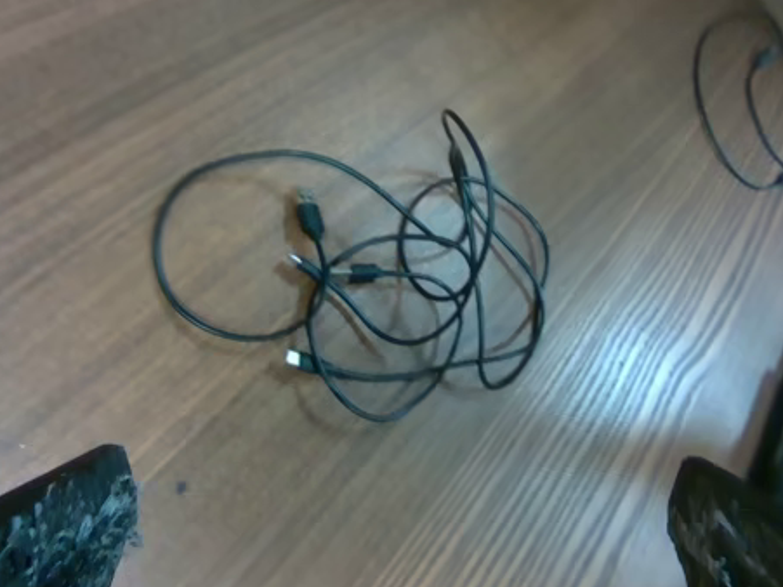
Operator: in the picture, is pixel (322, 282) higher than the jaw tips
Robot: yes
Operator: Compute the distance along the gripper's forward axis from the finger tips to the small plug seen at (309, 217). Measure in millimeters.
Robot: 245
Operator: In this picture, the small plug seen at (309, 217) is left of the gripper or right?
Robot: left
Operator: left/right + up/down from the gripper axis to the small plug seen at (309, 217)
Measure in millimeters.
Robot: left 58 and down 41
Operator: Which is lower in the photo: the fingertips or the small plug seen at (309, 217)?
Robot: the fingertips
